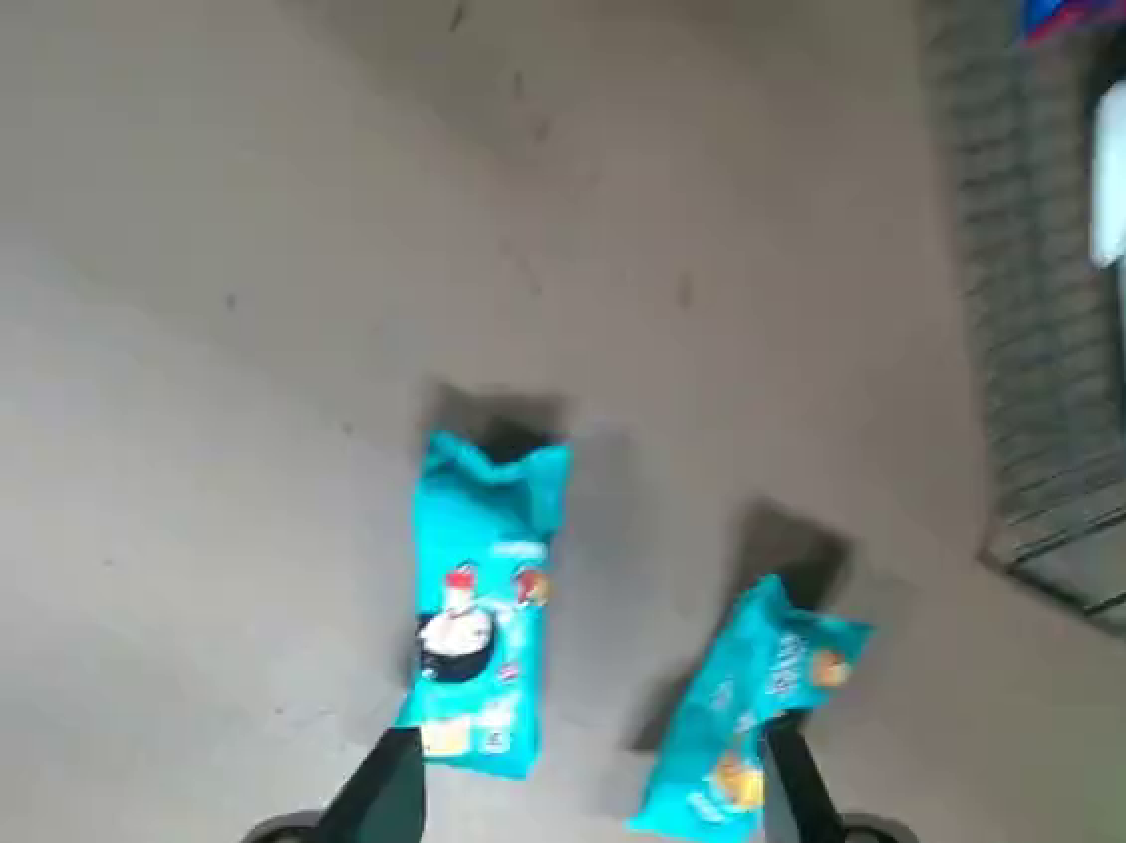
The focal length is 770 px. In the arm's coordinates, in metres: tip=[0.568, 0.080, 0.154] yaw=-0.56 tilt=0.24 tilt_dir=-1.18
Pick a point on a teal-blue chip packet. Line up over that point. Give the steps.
Teal-blue chip packet: pixel (485, 517)
Going straight down, the gripper lands at: (550, 555)
Offset right in the image ~ -0.021 m
Offset up in the image ~ 0.015 m
Image right, in the arm's axes = (cos(yaw), sin(yaw)) = (cos(-0.56), sin(-0.56)) = (0.847, -0.531)
Image up, in the arm's axes = (-sin(yaw), cos(yaw)) = (0.531, 0.847)
Move = offset right * image right + offset up * image up = -0.021 * (0.847, -0.531) + 0.015 * (0.531, 0.847) = (-0.010, 0.024) m
Target = tip + move = (0.568, 0.080) + (-0.010, 0.024) = (0.558, 0.104) m
Length of the move = sqrt((-0.010)**2 + 0.024**2) = 0.026 m
Already lined up (within 0.02 m)? 0.026 >= 0.02, so no
